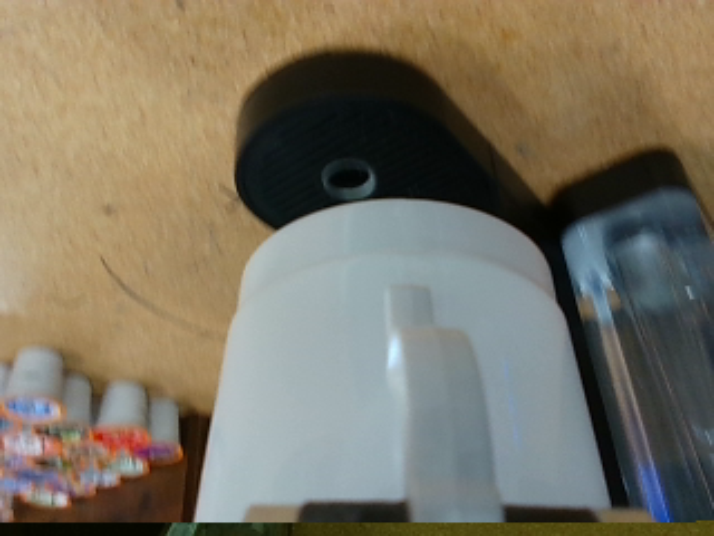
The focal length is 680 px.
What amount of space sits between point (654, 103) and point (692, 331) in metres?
0.122

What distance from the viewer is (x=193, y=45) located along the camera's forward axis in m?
0.315

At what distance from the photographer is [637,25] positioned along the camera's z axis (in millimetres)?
320

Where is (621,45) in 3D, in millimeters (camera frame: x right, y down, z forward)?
(121, -106, 329)

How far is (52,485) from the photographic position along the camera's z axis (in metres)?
0.709

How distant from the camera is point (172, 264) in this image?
1.520ft

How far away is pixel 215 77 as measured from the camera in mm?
330

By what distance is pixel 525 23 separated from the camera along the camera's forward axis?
315 mm

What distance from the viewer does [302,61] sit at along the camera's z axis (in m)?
0.320

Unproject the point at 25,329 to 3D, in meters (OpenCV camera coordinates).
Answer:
(-0.262, 0.048, 0.526)

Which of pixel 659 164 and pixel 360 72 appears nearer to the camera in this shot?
pixel 360 72

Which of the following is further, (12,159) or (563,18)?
(12,159)

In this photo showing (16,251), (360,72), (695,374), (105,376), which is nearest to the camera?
(360,72)

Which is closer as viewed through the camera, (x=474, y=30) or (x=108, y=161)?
(x=474, y=30)

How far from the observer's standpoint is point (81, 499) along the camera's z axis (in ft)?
2.452

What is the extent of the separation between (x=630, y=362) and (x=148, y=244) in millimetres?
299

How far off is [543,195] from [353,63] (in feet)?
0.536

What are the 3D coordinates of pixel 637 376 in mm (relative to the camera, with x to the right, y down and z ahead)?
(141, 58, 362)

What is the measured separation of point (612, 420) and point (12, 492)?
25.51 inches

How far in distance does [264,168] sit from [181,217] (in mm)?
102

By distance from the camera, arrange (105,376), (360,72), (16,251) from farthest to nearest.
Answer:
1. (105,376)
2. (16,251)
3. (360,72)

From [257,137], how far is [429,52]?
9.1 cm

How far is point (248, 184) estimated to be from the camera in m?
0.352
